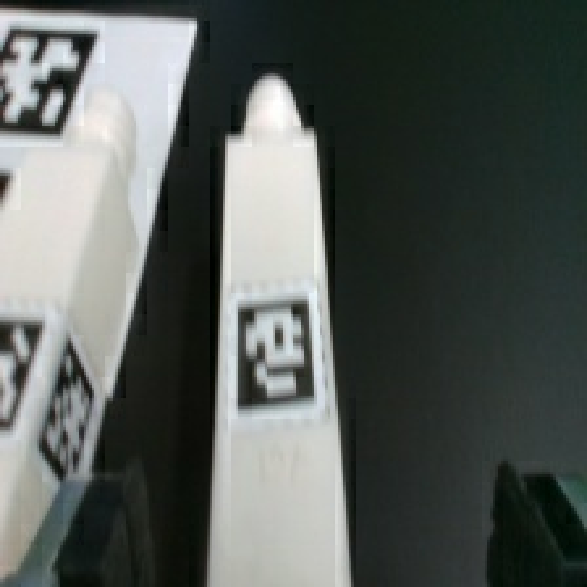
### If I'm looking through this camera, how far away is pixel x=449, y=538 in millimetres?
about 123 millimeters

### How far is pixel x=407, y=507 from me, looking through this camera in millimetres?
about 127 millimeters

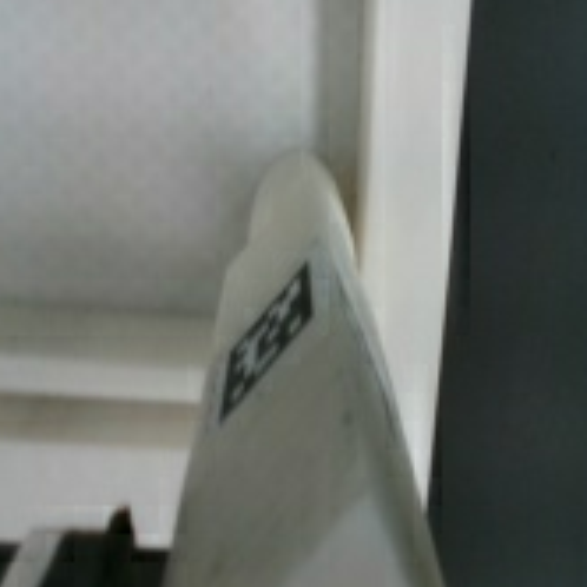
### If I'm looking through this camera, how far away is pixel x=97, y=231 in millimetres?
about 194 millimeters

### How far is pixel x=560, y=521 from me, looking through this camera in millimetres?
about 222 millimeters

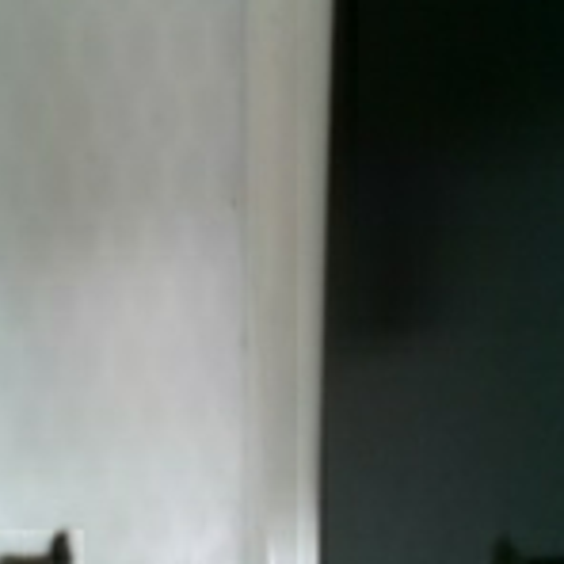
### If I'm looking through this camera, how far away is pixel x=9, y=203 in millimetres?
about 92 millimeters

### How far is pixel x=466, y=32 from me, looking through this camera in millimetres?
about 104 millimeters

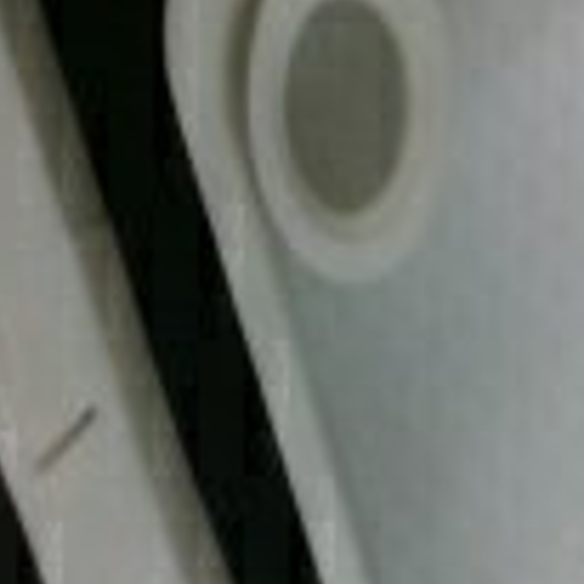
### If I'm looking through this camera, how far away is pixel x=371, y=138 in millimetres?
about 164 millimeters

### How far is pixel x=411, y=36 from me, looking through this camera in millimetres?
about 162 millimeters

